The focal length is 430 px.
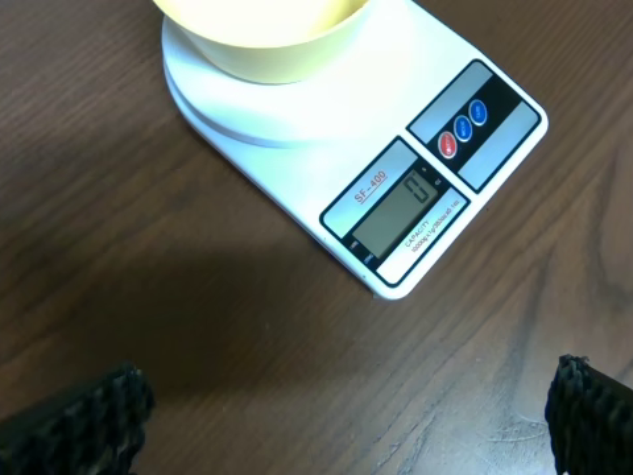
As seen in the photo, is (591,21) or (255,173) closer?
(255,173)

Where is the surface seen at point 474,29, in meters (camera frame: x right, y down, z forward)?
(0.108, -0.143, 0.285)

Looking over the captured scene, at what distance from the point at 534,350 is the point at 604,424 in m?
0.165

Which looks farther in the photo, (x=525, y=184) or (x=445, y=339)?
(x=525, y=184)

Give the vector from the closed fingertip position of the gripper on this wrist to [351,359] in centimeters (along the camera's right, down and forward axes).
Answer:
(1.2, 3.1, 13.3)

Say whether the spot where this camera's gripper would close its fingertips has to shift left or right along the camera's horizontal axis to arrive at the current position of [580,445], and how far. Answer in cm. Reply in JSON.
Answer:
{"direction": "right", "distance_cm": 4.7}

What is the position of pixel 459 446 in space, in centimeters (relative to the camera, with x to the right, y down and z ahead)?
(7.3, 10.7, 21.3)

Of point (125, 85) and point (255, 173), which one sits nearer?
point (255, 173)

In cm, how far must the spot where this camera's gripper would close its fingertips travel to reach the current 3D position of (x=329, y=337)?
13.8

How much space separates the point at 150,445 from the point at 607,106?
33.7 centimetres

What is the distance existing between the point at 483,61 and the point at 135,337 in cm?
25.6

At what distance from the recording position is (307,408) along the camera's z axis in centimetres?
22.2

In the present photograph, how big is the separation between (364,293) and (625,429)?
0.170 m

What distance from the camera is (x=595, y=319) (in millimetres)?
227

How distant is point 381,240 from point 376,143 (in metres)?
0.056

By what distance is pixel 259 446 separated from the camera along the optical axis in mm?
218

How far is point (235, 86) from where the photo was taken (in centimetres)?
23.4

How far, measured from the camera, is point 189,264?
0.247m

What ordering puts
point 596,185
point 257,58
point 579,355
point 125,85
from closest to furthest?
1. point 257,58
2. point 579,355
3. point 596,185
4. point 125,85

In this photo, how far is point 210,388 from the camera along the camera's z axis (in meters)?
0.228

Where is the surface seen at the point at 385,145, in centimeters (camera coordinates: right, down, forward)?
(3.9, -5.1, 23.8)

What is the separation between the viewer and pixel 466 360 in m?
0.225

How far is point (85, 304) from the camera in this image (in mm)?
243

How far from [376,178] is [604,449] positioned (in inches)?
6.89

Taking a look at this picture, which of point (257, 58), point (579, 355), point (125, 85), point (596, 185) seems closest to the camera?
point (257, 58)

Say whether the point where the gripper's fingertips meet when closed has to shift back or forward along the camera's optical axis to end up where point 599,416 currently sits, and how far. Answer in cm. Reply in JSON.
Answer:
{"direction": "back", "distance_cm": 1.8}

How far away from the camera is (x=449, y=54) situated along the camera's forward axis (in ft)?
0.830
